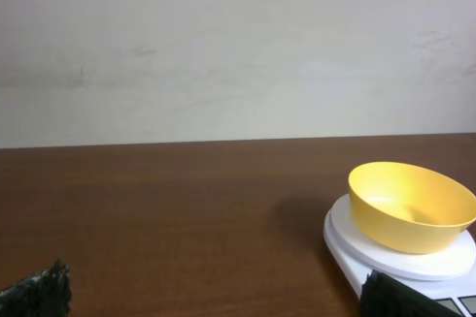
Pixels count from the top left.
Vertical direction in the photo, the yellow cup to the round white platform: down.
Centring the round white platform horizontally in the photo means moving it to the left.
Centring the yellow cup horizontally in the photo means moving it to the left.
